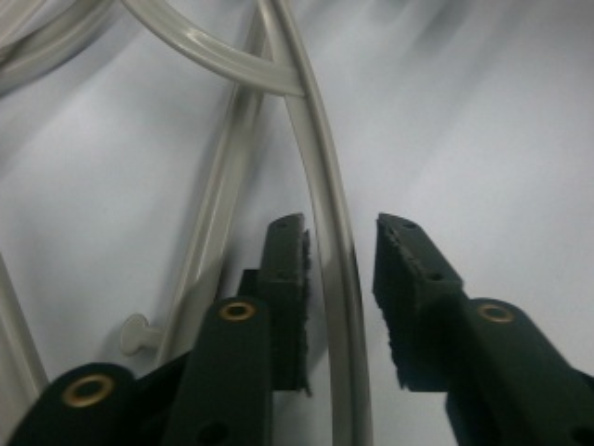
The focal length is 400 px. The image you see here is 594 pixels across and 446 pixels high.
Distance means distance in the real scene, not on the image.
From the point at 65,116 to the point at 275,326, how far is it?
3.30 inches

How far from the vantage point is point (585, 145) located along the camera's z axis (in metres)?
0.164

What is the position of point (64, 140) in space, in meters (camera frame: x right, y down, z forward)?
(-0.063, -0.022, 0.111)

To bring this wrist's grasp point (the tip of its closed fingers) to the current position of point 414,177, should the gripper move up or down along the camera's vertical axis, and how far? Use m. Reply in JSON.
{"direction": "up", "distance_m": 0.024}

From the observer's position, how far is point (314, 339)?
0.328ft

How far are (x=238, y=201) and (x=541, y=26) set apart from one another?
0.174m

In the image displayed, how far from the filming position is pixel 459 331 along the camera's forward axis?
65 millimetres

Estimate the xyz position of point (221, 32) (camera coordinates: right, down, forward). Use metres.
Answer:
(-0.027, -0.069, 0.147)

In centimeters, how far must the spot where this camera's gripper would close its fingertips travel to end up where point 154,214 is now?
5.7

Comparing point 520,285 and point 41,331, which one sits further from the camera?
point 520,285

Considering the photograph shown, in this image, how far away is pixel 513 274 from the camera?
136 millimetres

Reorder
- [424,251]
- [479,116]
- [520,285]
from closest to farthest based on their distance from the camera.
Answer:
1. [424,251]
2. [520,285]
3. [479,116]

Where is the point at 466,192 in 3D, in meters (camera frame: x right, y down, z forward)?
(0.062, -0.011, 0.144)

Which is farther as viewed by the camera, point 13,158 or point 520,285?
point 520,285

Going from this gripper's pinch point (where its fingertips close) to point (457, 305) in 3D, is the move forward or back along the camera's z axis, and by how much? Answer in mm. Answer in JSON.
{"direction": "back", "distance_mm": 44}

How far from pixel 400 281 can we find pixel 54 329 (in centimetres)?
9.0

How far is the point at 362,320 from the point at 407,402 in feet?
0.125

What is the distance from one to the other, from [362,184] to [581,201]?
0.089 metres

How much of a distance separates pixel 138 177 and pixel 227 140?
3.5 centimetres

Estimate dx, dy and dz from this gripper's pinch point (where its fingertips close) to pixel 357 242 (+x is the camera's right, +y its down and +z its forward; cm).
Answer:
(0.5, -0.2, 0.2)

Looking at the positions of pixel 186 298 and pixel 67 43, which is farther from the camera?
pixel 67 43

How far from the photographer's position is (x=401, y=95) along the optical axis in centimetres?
15.5

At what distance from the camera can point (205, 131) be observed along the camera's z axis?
0.120m

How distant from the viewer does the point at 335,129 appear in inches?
5.67

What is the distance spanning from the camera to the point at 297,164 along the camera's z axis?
0.123 meters

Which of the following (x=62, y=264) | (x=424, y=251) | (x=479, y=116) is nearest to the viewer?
(x=424, y=251)

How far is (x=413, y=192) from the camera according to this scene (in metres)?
0.140
